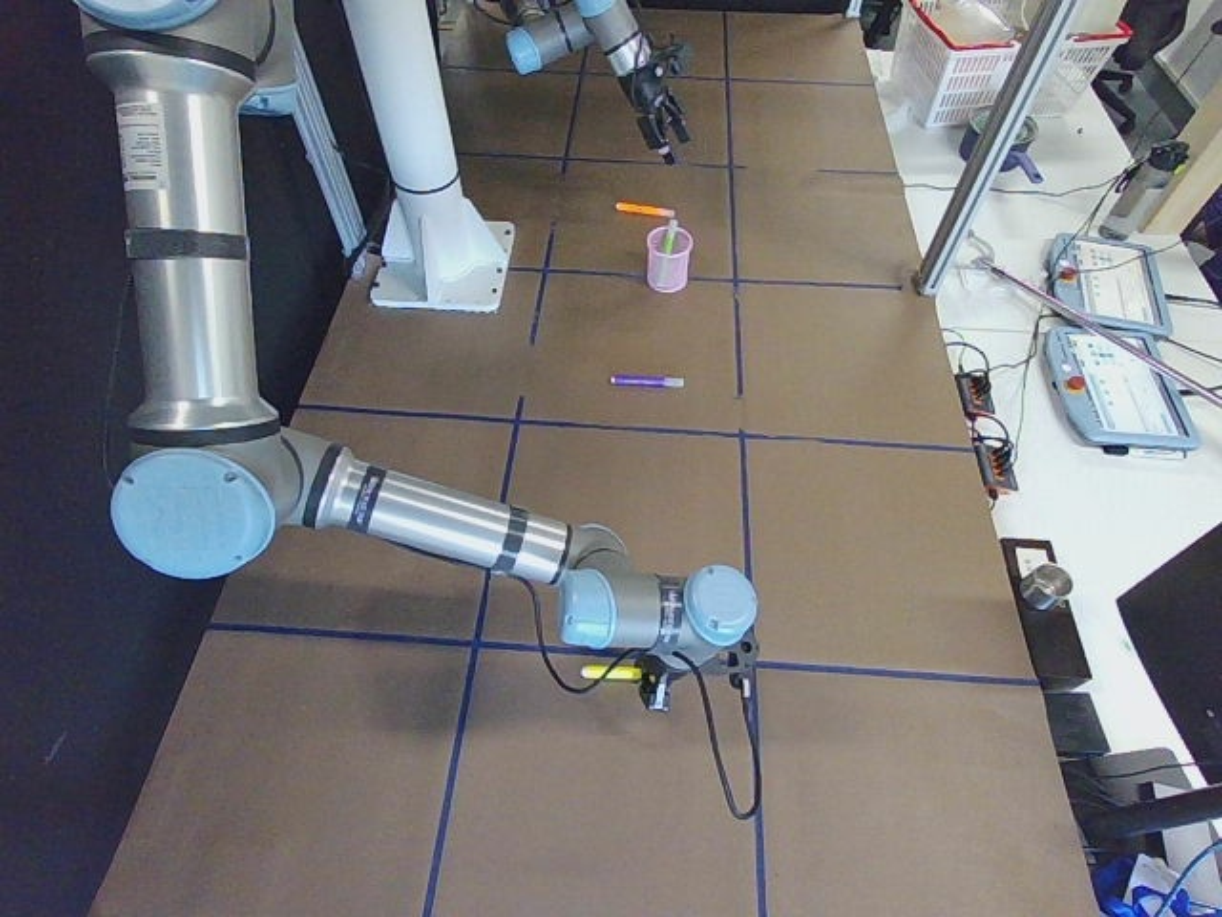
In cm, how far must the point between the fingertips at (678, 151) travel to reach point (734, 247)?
26.5
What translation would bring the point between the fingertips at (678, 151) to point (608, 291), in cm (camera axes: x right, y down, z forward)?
-13.5, 24.3, 10.3
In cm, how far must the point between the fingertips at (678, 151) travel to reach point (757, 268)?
29.8
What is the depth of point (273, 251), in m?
1.324
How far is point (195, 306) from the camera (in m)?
0.564
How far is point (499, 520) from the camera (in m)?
0.788
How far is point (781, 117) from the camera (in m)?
1.833
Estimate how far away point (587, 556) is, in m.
0.782
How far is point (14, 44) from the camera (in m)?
0.702
